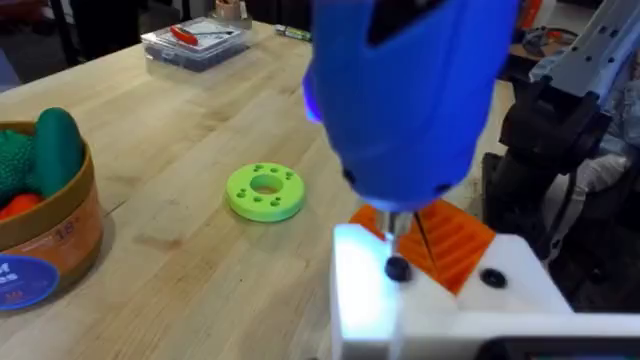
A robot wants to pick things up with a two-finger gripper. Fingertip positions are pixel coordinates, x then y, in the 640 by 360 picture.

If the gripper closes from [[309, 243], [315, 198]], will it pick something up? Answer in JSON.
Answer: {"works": false, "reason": "misses"}

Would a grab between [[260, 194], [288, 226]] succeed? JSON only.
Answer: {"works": true}

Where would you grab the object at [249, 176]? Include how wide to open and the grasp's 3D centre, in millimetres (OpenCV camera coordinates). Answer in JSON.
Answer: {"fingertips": [[251, 234], [265, 190]], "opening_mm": 72, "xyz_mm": [-63, 30, 399]}

